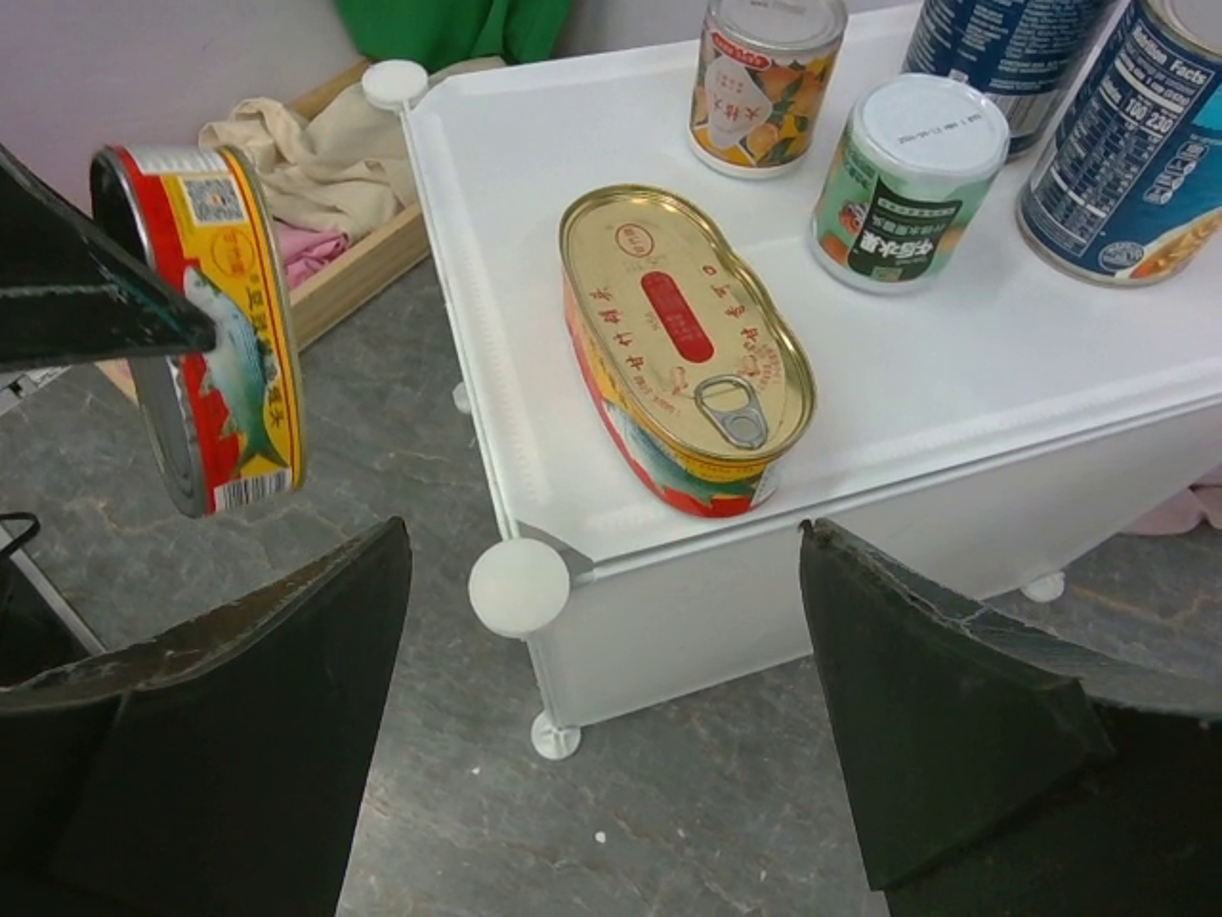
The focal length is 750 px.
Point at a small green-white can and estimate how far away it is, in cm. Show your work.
Position in the image: (919, 161)
Edge pixels: (836, 149), (971, 217)
Apparent size = sqrt((971 - 836)^2 + (217 - 149)^2) = 151 px
Real size ≈ 6.3 cm
Depth = focal length * real size / apparent size = 750 * 6.3 / 151 = 31.3 cm
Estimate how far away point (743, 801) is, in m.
0.52
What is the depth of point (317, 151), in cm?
74.2
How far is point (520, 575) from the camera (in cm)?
26.7
